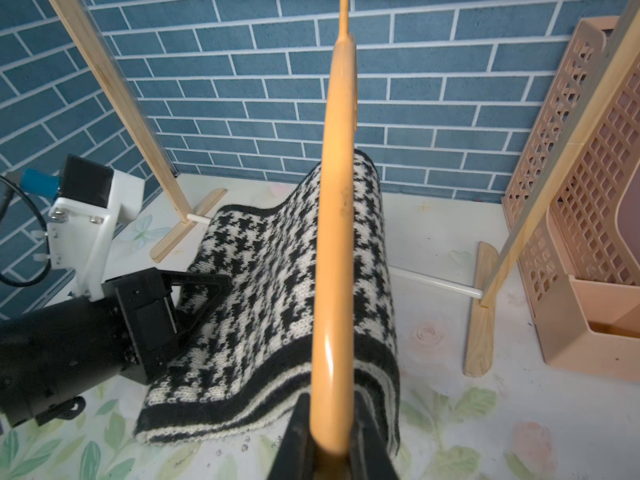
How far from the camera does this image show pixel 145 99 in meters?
0.69

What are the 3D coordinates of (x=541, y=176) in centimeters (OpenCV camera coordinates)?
(21.4, -5.7, 26.0)

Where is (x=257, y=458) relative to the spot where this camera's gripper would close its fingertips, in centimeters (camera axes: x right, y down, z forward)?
(-7.6, 18.6, 21.7)

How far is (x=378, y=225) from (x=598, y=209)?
0.42m

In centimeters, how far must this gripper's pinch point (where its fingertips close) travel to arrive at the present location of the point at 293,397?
6.6

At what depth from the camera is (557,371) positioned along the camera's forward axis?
338mm

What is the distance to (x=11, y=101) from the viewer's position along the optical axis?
0.49 metres

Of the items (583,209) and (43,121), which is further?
(43,121)

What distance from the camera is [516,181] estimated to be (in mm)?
497

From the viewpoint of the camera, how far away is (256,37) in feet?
1.69

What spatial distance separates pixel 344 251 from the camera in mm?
76

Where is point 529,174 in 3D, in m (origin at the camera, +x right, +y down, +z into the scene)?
(0.357, -0.103, 0.458)

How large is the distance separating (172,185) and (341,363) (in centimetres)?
60.7

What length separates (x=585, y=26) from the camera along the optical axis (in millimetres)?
345

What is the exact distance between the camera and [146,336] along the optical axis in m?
0.19

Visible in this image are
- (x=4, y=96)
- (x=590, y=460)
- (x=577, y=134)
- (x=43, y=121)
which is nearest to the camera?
(x=577, y=134)

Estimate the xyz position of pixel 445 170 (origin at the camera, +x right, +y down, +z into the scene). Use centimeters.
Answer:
(26.4, -13.5, 56.9)

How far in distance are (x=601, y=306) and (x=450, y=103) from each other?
14.23 inches

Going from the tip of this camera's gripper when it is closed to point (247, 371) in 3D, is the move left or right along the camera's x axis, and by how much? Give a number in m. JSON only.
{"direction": "left", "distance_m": 0.054}

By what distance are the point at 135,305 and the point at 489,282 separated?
408mm

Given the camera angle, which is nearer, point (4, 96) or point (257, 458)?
point (257, 458)

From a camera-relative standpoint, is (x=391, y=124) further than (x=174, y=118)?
No

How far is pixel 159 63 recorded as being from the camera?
2.013 ft

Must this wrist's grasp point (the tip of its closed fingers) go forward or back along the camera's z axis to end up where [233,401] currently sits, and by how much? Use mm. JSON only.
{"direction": "forward", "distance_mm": 113}

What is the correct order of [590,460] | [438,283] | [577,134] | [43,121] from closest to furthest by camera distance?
[577,134] → [590,460] → [438,283] → [43,121]

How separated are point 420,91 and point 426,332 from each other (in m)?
0.39

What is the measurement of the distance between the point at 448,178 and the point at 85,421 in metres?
0.72
